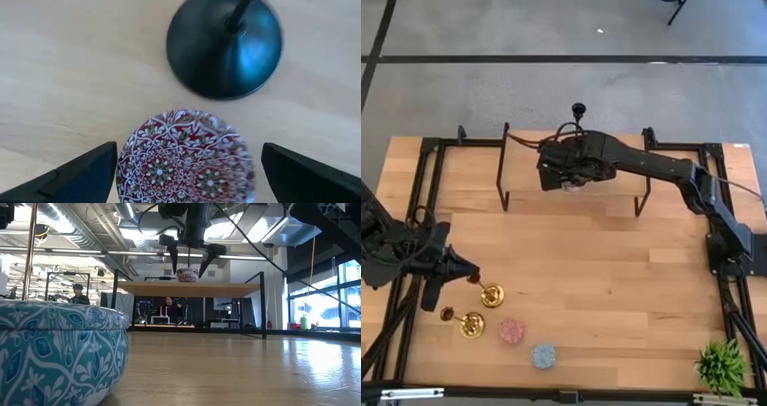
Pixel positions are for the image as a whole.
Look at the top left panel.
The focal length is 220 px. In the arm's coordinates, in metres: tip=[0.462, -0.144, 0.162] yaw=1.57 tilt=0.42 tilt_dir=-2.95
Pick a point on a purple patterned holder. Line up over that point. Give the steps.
Purple patterned holder: at (186, 177)
Going straight down, the gripper lands at: (192, 153)
Error right in the picture: about -0.003 m
Error up in the picture: about -0.009 m
Picture right, in the arm's axes = (cos(yaw), sin(yaw)) = (cos(1.57), sin(1.57)) = (0.001, 1.000)
Picture up, in the arm's axes = (-sin(yaw), cos(yaw)) = (-1.000, 0.001)
Move = error right * picture right + error up * picture up = -0.003 * (0.001, 1.000) + (-0.009) * (-1.000, 0.001) = (0.009, -0.003) m
New position = tip + move = (0.462, -0.144) + (0.009, -0.003) = (0.471, -0.147) m
Distance to move = sqrt(0.009^2 + (-0.003)^2) = 0.009 m
Lined up to begin with (within 0.02 m)? 0.009 < 0.02, so yes
